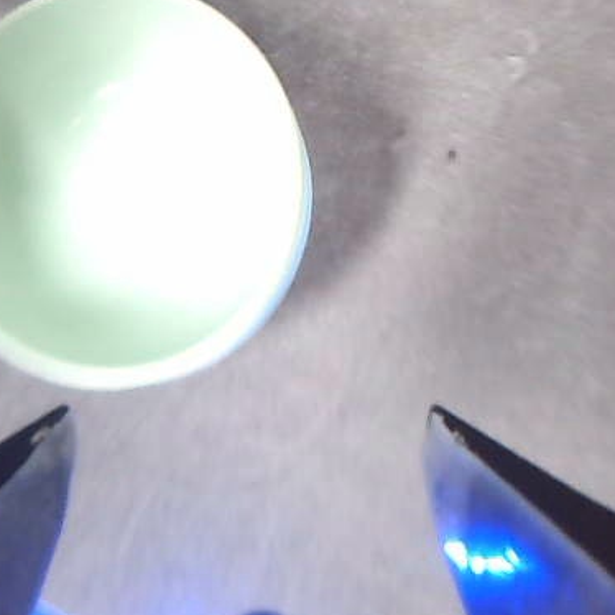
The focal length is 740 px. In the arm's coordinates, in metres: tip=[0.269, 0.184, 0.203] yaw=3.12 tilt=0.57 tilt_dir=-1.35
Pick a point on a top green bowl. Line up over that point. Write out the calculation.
Top green bowl: pixel (110, 184)
Spot straight below the gripper: (314, 419)
Gap right in the image ≈ -0.090 m
Gap up in the image ≈ 0.103 m
Image right, in the arm's axes = (cos(yaw), sin(yaw)) = (cos(3.12), sin(3.12)) = (-1.000, 0.022)
Image up, in the arm's axes = (-sin(yaw), cos(yaw)) = (-0.022, -1.000)
Move = gap right × image right + gap up × image up = -0.090 × (-1.000, 0.022) + 0.103 × (-0.022, -1.000) = (0.088, -0.105) m
Goal = tip + move = (0.269, 0.184) + (0.088, -0.105) = (0.357, 0.079) m
Distance to move = √(0.088² + (-0.105)²) = 0.137 m
Lined up already (within 0.02 m)? 0.137 ≥ 0.02, so no
